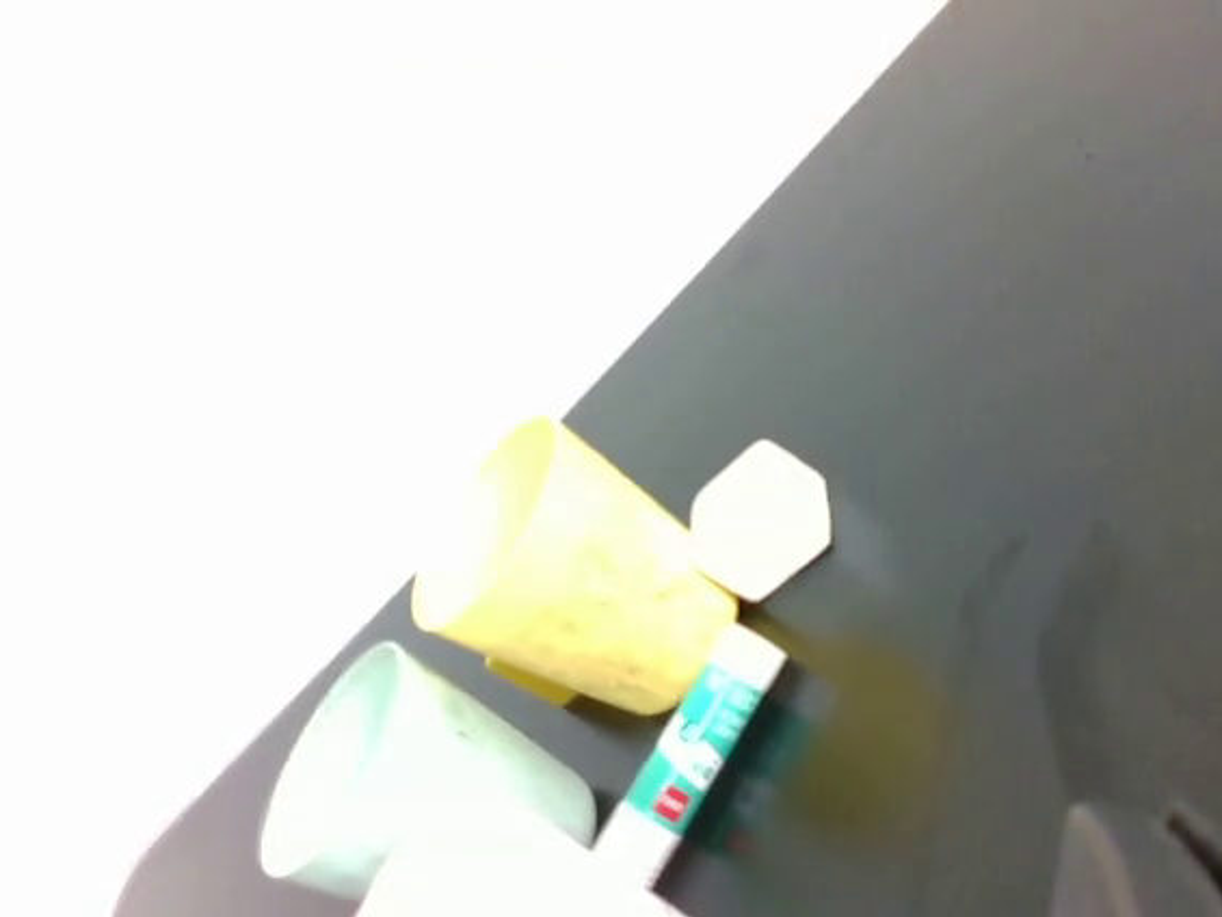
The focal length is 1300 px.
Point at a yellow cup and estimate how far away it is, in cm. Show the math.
Location: (561, 574)
Endpoints: (523, 670), (642, 491)
Size in pixels = √((642 − 523)² + (670 − 491)²) = 215 px
Real size ≈ 6.5 cm
Distance = focal length × real size / size in pixels = 1300 × 6.5 / 215 = 39.3 cm
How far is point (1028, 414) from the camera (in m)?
0.344
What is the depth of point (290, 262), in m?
0.606
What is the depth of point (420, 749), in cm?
37.6
